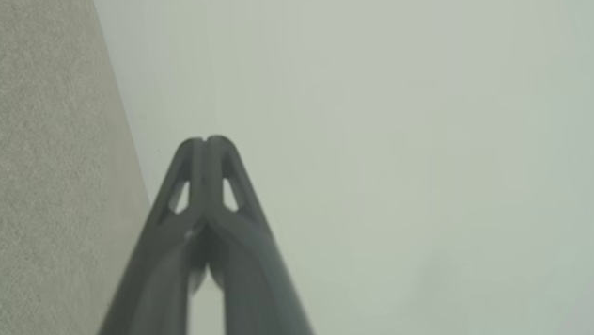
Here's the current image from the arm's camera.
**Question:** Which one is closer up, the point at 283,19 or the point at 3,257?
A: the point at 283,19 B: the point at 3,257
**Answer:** B

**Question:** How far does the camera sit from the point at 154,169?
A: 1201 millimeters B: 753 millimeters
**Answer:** B

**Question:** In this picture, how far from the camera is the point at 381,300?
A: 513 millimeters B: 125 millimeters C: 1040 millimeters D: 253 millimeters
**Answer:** C

